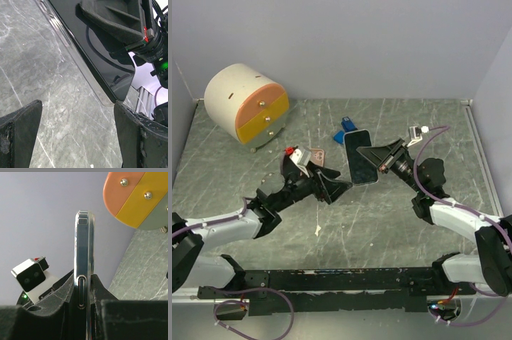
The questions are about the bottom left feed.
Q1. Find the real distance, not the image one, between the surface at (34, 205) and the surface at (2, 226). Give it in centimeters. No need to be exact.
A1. 17 centimeters

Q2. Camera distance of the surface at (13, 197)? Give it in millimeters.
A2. 741 millimeters

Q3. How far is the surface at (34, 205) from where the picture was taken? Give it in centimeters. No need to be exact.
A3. 75 centimeters

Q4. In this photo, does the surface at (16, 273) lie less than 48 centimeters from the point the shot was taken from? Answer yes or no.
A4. yes

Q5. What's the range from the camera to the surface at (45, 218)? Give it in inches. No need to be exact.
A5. 30 inches

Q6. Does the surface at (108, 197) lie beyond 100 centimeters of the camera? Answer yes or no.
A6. no

